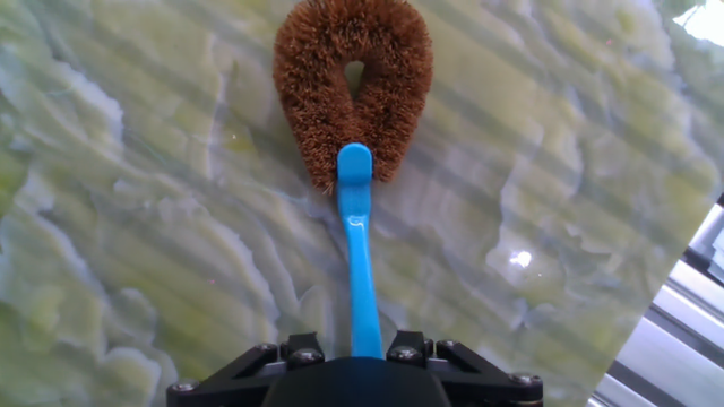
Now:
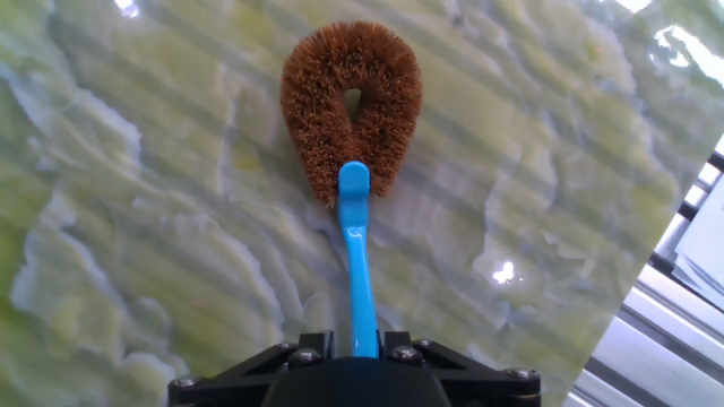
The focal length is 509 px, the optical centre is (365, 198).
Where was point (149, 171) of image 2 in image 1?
[132, 151]
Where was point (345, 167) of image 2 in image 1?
[345, 150]
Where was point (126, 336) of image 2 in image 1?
[108, 329]
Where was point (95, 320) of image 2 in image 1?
[75, 312]
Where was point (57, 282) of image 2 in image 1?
[34, 270]
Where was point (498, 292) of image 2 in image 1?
[513, 288]
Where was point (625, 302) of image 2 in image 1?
[654, 301]
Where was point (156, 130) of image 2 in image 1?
[140, 106]
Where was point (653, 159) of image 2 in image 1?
[690, 144]
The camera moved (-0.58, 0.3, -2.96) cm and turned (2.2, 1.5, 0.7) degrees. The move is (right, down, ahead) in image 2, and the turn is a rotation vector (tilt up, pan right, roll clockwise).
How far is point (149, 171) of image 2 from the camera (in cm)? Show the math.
Match in image 1: (132, 151)
Lens distortion: small
Without the rotation = (132, 151) rotated by (-2.2, -1.5, -0.7) degrees = (116, 173)
Shift in x = 116 − 149 = -33 px
Pixels from centre = 116 − 365 = -249 px
Depth = (focal length × move right − pixels from centre × move ahead) ÷ shift = (509 × (-0.58) − (-249) × (-2.96)) ÷ (-33) = (-295.22 − 737.04) ÷ (-33) = -1032.26 ÷ (-33) = 31.3 cm
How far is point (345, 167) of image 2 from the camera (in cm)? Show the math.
Match in image 1: (345, 150)
Lens distortion: small
Without the rotation = (345, 150) rotated by (-2.2, -1.5, -0.7) degrees = (331, 170)
Shift in x = 331 − 345 = -14 px
Pixels from centre = 331 − 365 = -34 px
Depth = (focal length × move right − pixels from centre × move ahead) ÷ shift = (509 × (-0.58) − (-34) × (-2.96)) ÷ (-14) = (-295.22 − 100.64) ÷ (-14) = -395.86 ÷ (-14) = 28.3 cm
